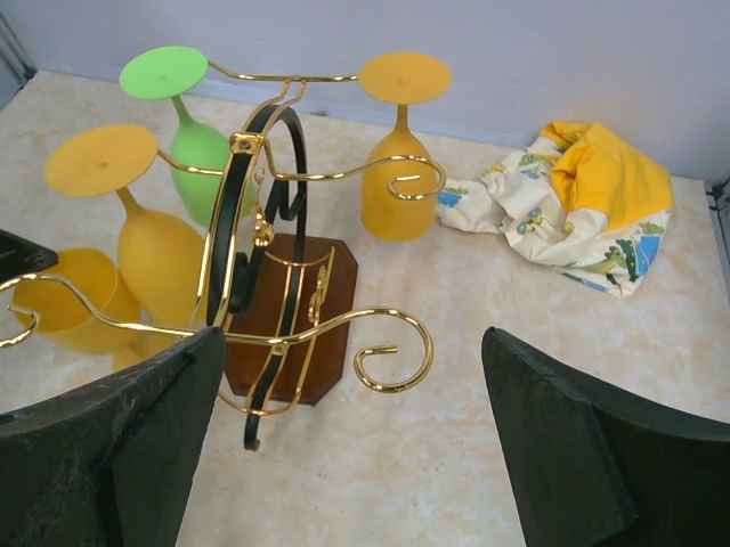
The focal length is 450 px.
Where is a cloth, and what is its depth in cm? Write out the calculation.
Position in the image: (578, 202)
Endpoints: (498, 164), (662, 234)
Span in the image = √((662 - 498)² + (234 - 164)²) = 178 px
True span ≈ 22.5 cm
Distance from the camera = focal length · true span / span in the image = 450 · 22.5 / 178 = 56.9 cm
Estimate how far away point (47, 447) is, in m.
0.07
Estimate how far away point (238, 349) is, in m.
0.51
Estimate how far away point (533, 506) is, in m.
0.11
